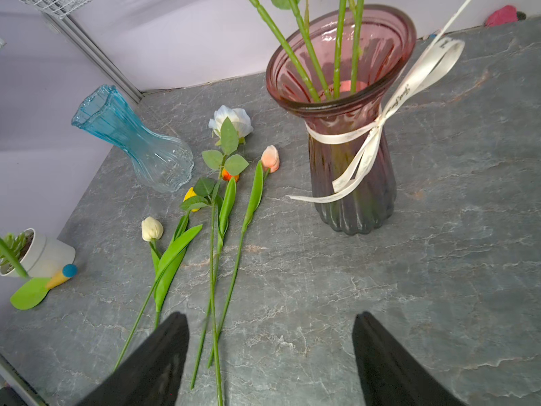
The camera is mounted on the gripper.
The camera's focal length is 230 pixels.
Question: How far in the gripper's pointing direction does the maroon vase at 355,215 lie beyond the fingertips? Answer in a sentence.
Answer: In the pointing direction, the distance still to close between the jaws and the maroon vase at 355,215 is 6.5 in.

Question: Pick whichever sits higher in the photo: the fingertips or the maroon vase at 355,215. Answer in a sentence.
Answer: The maroon vase at 355,215 is higher in the photo.

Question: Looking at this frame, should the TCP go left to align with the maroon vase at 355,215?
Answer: No

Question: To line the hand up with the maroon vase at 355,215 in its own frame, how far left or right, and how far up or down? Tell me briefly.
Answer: It's 3.9 in to the right and 1.8 in down.

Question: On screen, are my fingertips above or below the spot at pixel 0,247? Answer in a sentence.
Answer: In the picture, the fingertips are below the spot at pixel 0,247.

